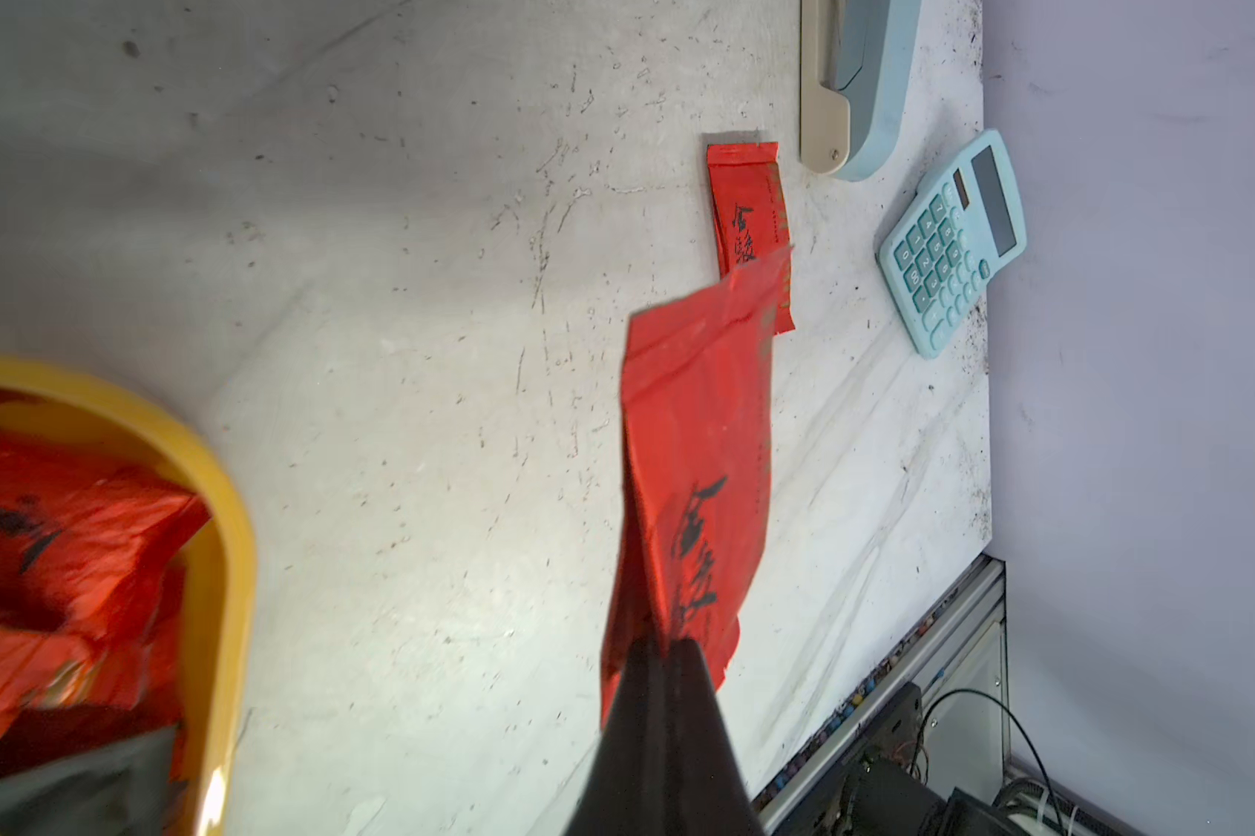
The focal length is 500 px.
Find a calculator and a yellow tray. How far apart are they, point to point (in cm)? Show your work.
Calculator: pixel (957, 237), depth ≈ 42.0 cm
Yellow tray: pixel (141, 435), depth ≈ 11.2 cm
Difference across the image ≈ 38.1 cm
Depth difference = 42.0 - 11.2 = 30.8 cm
Total distance = sqrt(difference across the image^2 + depth difference^2) = sqrt(38.1^2 + 30.8^2) = 49.0 cm
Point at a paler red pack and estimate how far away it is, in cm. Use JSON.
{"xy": [675, 544], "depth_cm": 8.7}
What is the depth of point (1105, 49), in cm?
41.7
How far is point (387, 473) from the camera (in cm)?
19.9
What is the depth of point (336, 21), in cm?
17.8
